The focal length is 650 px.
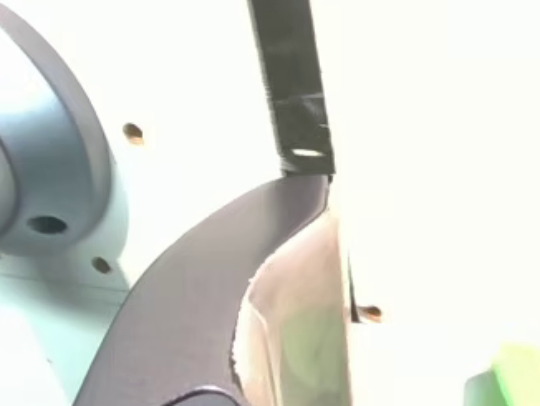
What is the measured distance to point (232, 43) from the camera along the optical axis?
19.6 centimetres

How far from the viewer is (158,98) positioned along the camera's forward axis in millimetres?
218

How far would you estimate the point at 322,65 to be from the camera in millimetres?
188

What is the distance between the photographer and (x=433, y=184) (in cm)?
19.3

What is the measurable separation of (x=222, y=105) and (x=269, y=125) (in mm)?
16

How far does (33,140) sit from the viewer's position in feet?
0.741

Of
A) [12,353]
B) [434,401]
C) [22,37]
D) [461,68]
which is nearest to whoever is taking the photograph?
[461,68]

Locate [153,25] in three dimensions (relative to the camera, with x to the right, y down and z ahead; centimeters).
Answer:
(-3.5, -5.3, 20.4)

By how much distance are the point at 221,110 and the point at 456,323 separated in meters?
0.107

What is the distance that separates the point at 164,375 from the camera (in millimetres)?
80

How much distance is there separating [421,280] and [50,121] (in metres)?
0.134

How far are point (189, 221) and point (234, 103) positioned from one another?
5.5 cm

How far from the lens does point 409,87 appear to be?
0.591ft

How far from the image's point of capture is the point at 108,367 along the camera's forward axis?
0.275 feet

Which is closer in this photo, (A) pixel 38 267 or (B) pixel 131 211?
(B) pixel 131 211

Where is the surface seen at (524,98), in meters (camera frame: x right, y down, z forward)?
(0.068, -0.028, 0.168)

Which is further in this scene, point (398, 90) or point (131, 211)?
point (131, 211)

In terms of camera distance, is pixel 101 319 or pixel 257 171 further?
pixel 101 319

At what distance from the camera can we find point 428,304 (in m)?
0.217

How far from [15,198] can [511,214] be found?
167mm

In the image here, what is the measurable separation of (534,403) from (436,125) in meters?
0.113

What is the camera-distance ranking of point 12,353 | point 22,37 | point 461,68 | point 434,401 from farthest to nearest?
1. point 12,353
2. point 434,401
3. point 22,37
4. point 461,68

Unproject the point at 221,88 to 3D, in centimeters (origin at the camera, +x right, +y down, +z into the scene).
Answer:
(-1.5, -3.5, 20.6)
